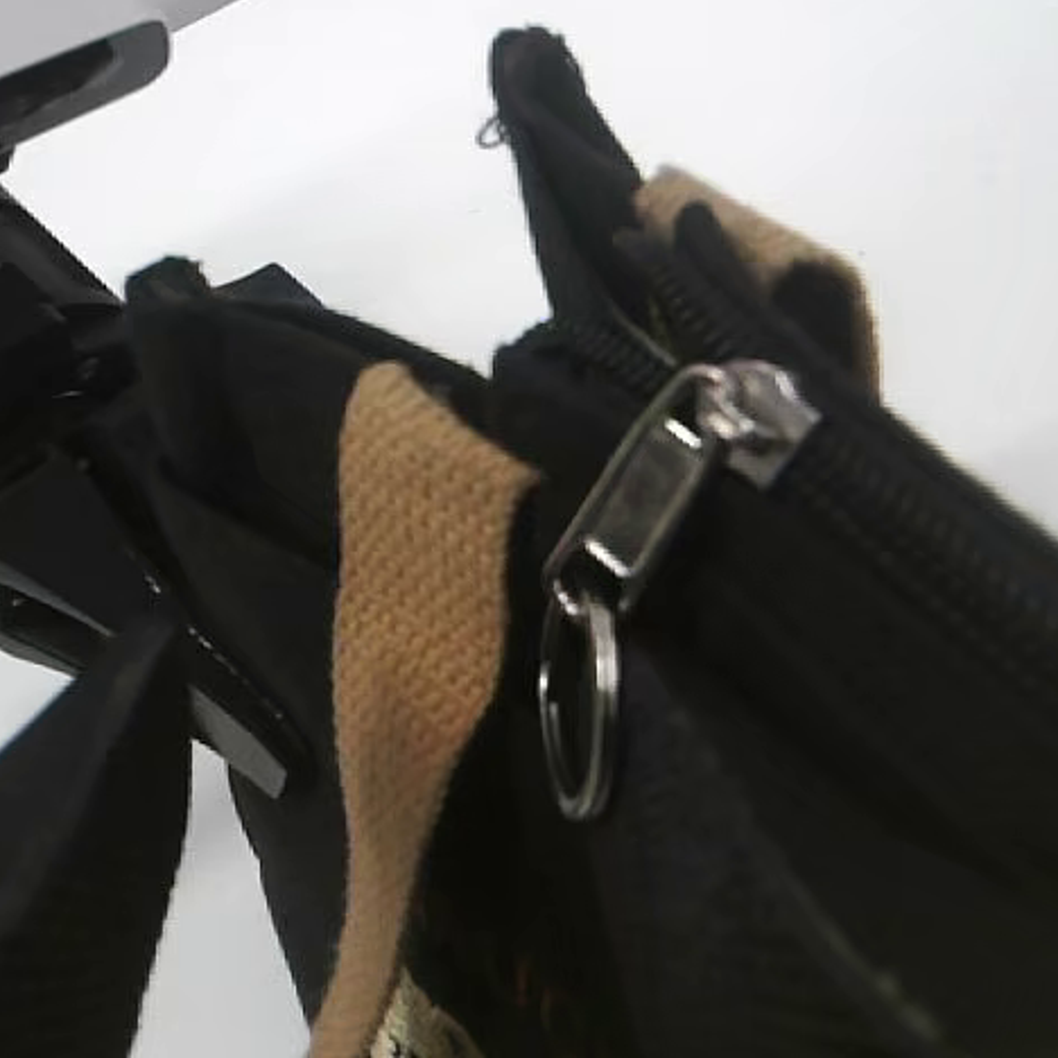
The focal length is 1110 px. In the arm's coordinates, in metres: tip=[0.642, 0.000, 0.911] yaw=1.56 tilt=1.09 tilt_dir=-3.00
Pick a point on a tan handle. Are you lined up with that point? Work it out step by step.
Tan handle: pixel (410, 631)
Where the gripper would land if lowered straight down: (420, 755)
Offset right in the picture ≈ 0.001 m
Offset up in the picture ≈ 0.012 m
Picture right, in the arm's axes = (cos(yaw), sin(yaw)) = (cos(1.56), sin(1.56)) = (0.011, 1.000)
Picture up, in the arm's axes = (-sin(yaw), cos(yaw)) = (-1.000, 0.011)
Move = offset right * picture right + offset up * picture up = 0.001 * (0.011, 1.000) + 0.012 * (-1.000, 0.011) = (-0.012, 0.001) m
New position = tip + move = (0.642, 0.000) + (-0.012, 0.001) = (0.630, 0.001) m
Length of the move = sqrt((-0.012)^2 + 0.001^2) = 0.012 m
Lined up (within 0.02 m)? 0.012 < 0.02, so yes
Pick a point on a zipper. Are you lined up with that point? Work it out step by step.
Zipper: pixel (670, 480)
Where the gripper would land if lowered straight down: (420, 755)
Offset right in the picture ≈ 0.033 m
Offset up in the picture ≈ 0.010 m
Picture right, in the arm's axes = (cos(yaw), sin(yaw)) = (cos(1.56), sin(1.56)) = (0.011, 1.000)
Picture up, in the arm's axes = (-sin(yaw), cos(yaw)) = (-1.000, 0.011)
Move = offset right * picture right + offset up * picture up = 0.033 * (0.011, 1.000) + 0.010 * (-1.000, 0.011) = (-0.010, 0.033) m
New position = tip + move = (0.642, 0.000) + (-0.010, 0.033) = (0.632, 0.033) m
Length of the move = sqrt((-0.010)^2 + 0.033^2) = 0.034 m
Lined up (within 0.02 m)? 0.034 >= 0.02, so no
